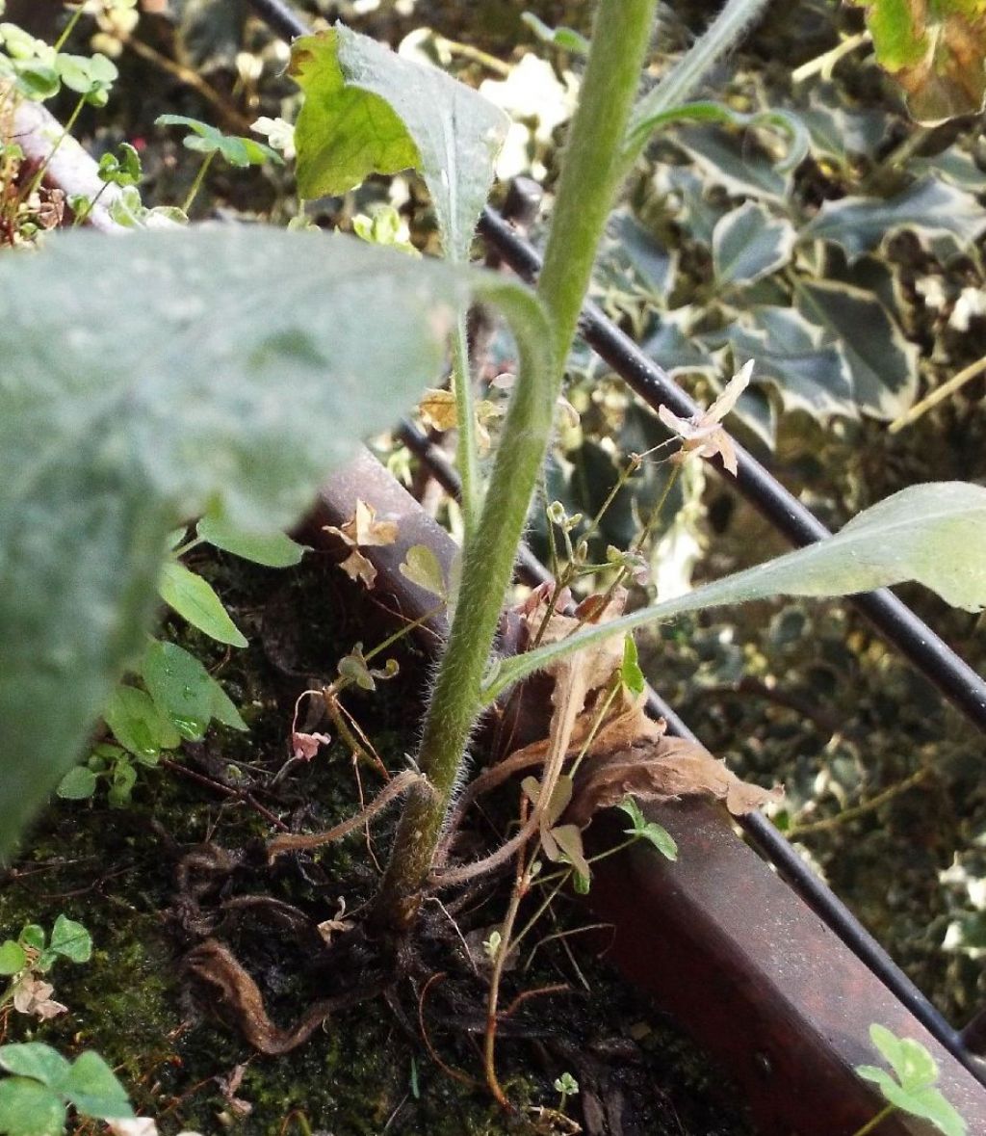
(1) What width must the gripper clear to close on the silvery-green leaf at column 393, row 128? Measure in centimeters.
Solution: about 3.3 centimetres
